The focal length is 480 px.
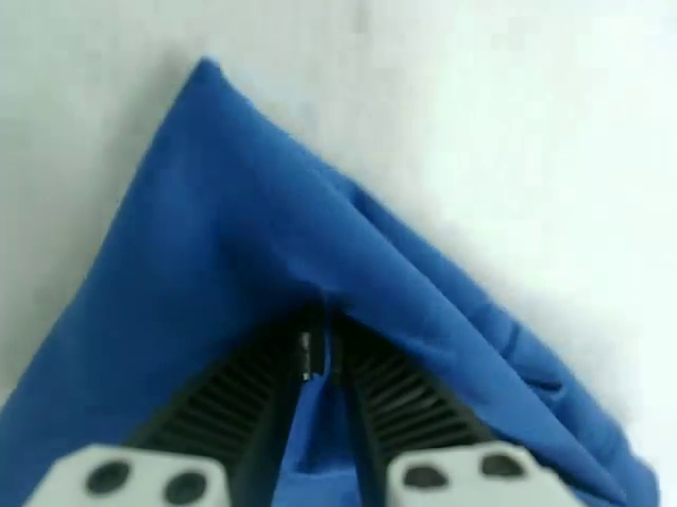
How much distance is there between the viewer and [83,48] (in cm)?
10.6

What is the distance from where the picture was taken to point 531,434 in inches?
5.08

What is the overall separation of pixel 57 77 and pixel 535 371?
138 mm

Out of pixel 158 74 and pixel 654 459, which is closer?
pixel 158 74

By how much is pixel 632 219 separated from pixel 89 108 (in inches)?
5.16

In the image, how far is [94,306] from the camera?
121 mm

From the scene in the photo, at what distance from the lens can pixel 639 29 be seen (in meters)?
0.101

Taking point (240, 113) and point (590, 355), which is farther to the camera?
point (590, 355)

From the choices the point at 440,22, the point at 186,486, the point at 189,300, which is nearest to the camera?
the point at 186,486

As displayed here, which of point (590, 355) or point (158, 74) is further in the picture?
point (590, 355)

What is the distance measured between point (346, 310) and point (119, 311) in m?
0.058

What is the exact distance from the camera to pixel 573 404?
13.3cm

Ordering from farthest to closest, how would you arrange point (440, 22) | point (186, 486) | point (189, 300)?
1. point (189, 300)
2. point (440, 22)
3. point (186, 486)

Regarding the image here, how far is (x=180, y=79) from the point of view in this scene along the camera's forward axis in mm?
109

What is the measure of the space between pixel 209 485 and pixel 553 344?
96 millimetres

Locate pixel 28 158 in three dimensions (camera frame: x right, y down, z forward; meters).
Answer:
(-0.077, -0.023, 0.114)

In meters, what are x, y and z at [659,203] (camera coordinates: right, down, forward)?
(0.074, -0.012, 0.114)

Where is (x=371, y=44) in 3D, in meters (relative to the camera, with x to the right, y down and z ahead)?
(0.005, -0.046, 0.104)

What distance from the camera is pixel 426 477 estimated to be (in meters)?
0.074

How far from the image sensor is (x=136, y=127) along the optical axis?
113mm

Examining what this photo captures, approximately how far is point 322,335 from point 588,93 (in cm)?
8.3

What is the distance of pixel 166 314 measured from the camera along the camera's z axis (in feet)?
0.405

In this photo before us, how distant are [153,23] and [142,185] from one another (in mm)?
35
